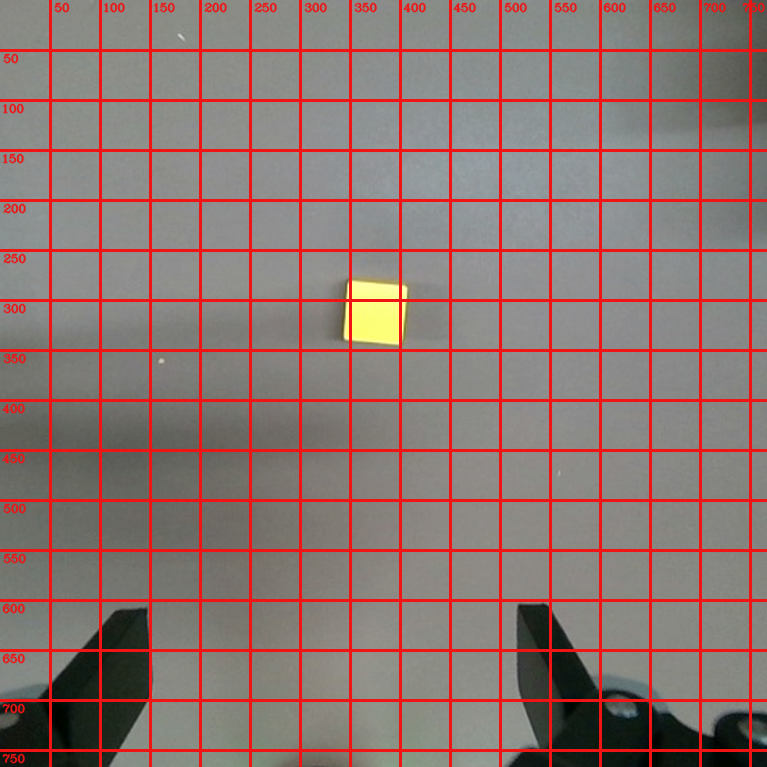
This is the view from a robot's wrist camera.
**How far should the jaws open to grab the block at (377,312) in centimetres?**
5.5 centimeters

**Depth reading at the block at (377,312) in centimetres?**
51.7 centimeters

